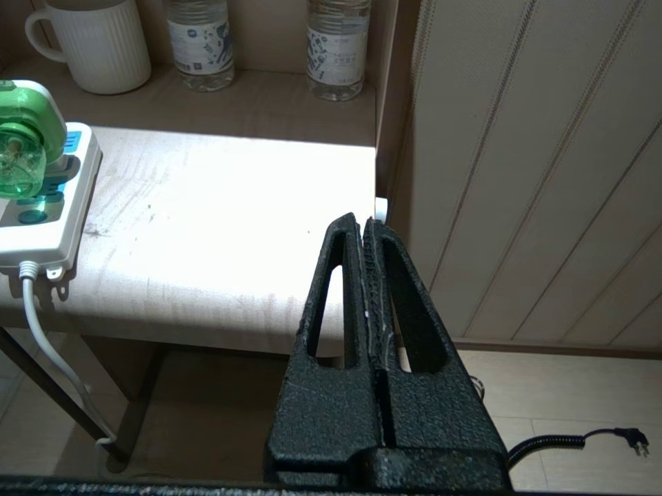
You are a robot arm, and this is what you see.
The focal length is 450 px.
(1) In the actual world, the surface at column 30, row 187 is how far from the surface at column 227, row 367? Answer in a sentence.
Solution: I get 80.2cm.
(2) is the surface at column 249, row 364 behind the surface at column 30, row 187 depth-wise
Solution: Yep.
(3) Report the point-to-point distance between the surface at column 565, row 390 and the surface at column 385, row 159. Answer in a sentence.
Solution: That's roughly 100.7cm.
(4) If you measured from the camera, would the surface at column 227, row 367 or the surface at column 385, row 159 be closer? Tell me briefly.
Solution: Should be the surface at column 385, row 159.
(5) Tell me if the surface at column 227, row 289 is beyond 10cm from the camera.
Solution: Yep.
(6) Is the surface at column 219, row 389 less than 50cm out from the lens?
Solution: Nope.
